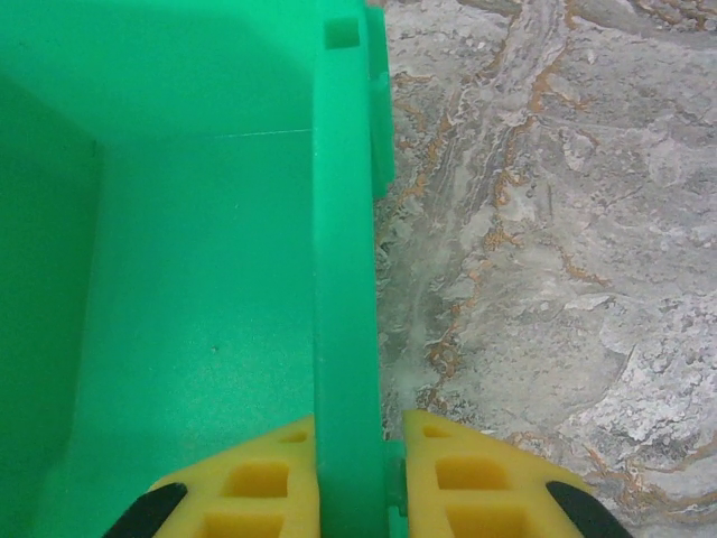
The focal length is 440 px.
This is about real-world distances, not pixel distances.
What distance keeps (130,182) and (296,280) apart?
0.244 feet

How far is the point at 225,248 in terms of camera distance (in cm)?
15.6

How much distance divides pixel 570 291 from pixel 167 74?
14.7 cm

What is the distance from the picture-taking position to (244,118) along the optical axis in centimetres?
15.3

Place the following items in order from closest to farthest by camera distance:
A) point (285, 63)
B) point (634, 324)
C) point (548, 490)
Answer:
point (548, 490) < point (285, 63) < point (634, 324)

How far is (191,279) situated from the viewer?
156 millimetres

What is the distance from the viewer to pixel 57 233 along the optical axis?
0.146 m

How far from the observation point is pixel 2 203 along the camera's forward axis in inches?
5.06

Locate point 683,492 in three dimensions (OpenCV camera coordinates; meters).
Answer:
(0.106, 0.073, 0.142)

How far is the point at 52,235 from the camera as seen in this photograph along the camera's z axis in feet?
0.472

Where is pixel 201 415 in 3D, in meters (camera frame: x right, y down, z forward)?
(-0.054, 0.050, 0.148)

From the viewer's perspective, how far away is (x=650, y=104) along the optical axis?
15.0 cm

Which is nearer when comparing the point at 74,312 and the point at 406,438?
the point at 406,438

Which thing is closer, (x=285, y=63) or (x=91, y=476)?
(x=285, y=63)

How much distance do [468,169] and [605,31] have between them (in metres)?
0.068

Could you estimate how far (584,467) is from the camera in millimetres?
146

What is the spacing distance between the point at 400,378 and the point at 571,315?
6.3 cm

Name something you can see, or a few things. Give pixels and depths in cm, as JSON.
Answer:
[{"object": "green bin", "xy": [342, 280], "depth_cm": 7.3}]
